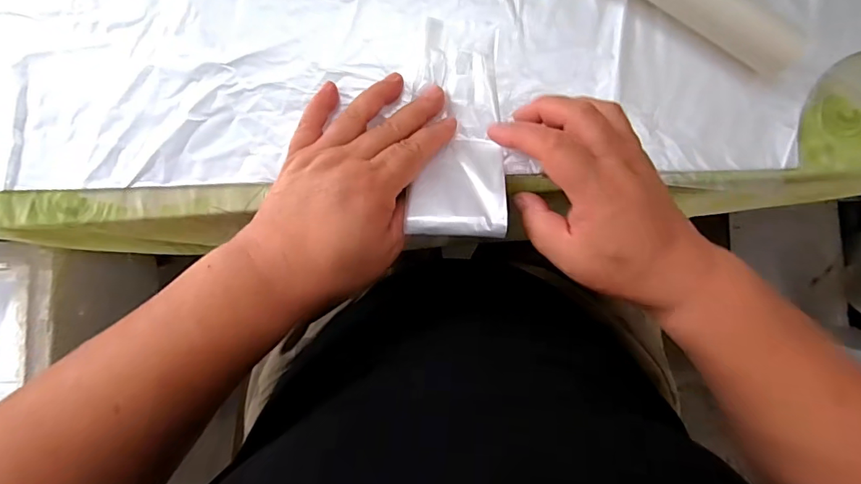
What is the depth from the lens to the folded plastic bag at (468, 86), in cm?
32.8
